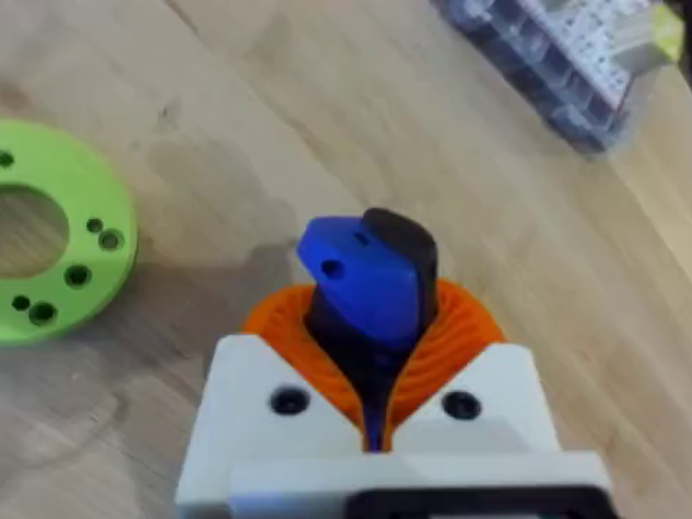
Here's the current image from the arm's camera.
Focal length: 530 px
Please tell me the depth of the spot at pixel <557, 54> as seen from the camera. Report lengths in inches.

12.9 inches

Please tell me the depth of the spot at pixel <414, 20> as seen from the camera. Report lengths in inches.

12.5 inches

Please tell me the depth of the spot at pixel <39, 498> as seen from the camera. Report lengths in inches.

8.8 inches

Please tell me the depth of the spot at pixel <554, 143> as seen from the camera. Report lengths in inches.

14.9 inches

Please tell me the depth of the spot at pixel <482, 486> as seen from the camera. Report lengths in inches.

4.0 inches

